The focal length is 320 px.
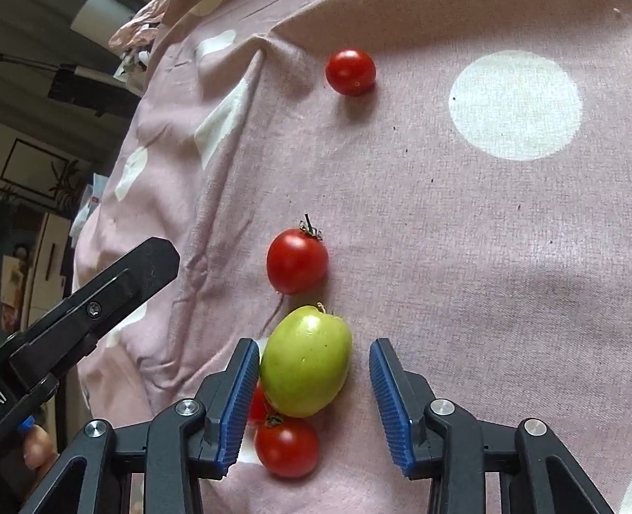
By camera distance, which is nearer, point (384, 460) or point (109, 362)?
point (384, 460)

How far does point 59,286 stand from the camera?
1504mm

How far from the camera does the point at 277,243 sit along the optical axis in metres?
0.142

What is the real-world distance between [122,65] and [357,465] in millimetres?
850

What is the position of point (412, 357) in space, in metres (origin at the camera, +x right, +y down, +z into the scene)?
(0.038, 0.039, 0.117)

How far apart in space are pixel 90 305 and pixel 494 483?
15.8 cm

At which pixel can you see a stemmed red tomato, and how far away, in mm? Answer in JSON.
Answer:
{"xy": [296, 261], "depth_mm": 138}

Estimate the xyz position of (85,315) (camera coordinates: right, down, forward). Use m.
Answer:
(-0.075, 0.019, 0.084)

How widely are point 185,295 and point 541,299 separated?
0.542 ft

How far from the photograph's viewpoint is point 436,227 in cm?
12.7

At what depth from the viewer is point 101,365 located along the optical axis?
236mm

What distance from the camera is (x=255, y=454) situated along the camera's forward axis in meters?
0.134

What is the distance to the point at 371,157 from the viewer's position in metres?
0.155

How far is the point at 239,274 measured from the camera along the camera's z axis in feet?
0.583

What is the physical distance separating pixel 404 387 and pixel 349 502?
0.214ft

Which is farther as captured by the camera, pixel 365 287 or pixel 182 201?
pixel 182 201

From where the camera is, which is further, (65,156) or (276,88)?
(65,156)

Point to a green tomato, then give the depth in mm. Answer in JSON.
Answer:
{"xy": [305, 364], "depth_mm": 112}

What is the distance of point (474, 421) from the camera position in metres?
0.068
